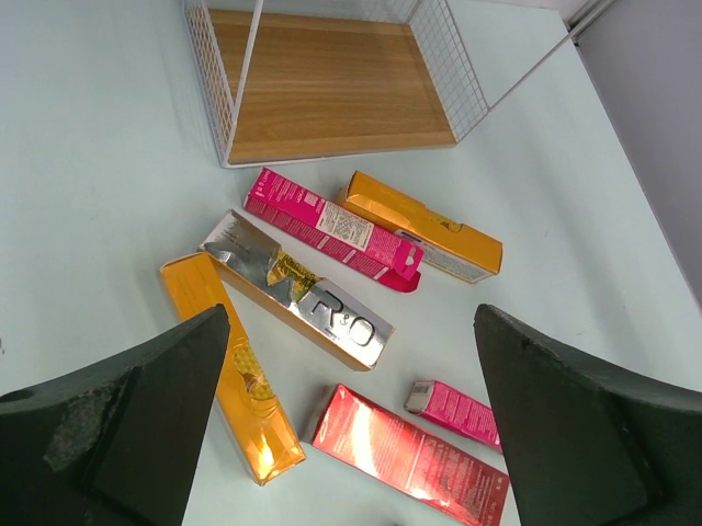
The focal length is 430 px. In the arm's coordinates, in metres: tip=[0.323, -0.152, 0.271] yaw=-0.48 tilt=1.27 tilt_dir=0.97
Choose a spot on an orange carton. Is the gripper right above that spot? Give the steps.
Orange carton: at (233, 384)
Going straight down, the gripper lands at: (253, 379)
Error right in the image ≈ -0.016 m
Error up in the image ≈ -0.005 m
Image right, in the arm's axes = (cos(yaw), sin(yaw)) = (cos(-0.48), sin(-0.48)) = (0.887, -0.462)
Image up, in the arm's axes = (-sin(yaw), cos(yaw)) = (0.462, 0.887)
Move = error right × image right + error up × image up = -0.016 × (0.887, -0.462) + (-0.005) × (0.462, 0.887) = (-0.017, 0.003) m
Target = tip + move = (0.323, -0.152) + (-0.017, 0.003) = (0.306, -0.149) m
Length of the move = √((-0.017)² + 0.003²) = 0.017 m
Lined up (within 0.02 m)? 0.017 < 0.02, so yes
